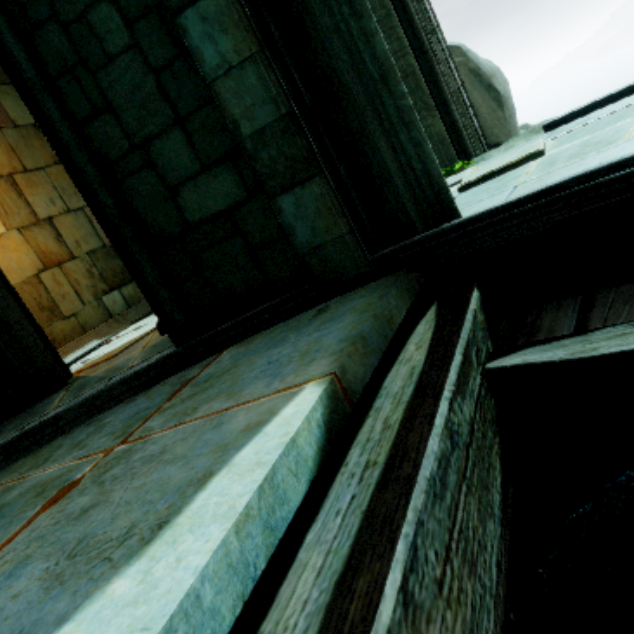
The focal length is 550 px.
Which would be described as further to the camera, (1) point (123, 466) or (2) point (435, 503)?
(1) point (123, 466)

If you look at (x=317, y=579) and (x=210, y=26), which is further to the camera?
(x=210, y=26)

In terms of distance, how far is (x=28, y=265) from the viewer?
8.48 m

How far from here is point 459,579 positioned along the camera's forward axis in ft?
5.20

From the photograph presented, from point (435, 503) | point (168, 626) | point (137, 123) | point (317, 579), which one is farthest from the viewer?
point (137, 123)

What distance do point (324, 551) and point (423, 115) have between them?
6.80m

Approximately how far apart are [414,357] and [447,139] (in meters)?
5.61

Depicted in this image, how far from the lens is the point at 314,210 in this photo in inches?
141

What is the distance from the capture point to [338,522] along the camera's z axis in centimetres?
162

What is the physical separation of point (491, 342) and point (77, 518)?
2.05 meters

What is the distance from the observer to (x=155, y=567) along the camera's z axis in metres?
1.56

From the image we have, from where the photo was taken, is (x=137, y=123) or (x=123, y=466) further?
(x=137, y=123)

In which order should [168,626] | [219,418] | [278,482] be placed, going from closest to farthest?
1. [168,626]
2. [278,482]
3. [219,418]

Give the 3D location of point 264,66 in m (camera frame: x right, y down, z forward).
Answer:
(-0.30, -1.49, 3.36)

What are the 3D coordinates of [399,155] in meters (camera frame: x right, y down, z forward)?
(0.54, -1.04, 3.53)

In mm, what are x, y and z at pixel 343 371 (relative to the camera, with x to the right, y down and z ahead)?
(125, 236, 2381)

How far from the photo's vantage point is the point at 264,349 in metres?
3.38

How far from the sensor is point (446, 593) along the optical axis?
148 centimetres

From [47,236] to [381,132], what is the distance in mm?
7042

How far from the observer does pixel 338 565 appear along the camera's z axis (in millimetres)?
1440

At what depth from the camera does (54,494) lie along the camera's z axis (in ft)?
8.92

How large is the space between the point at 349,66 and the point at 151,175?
5.10ft

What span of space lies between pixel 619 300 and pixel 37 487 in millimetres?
3152
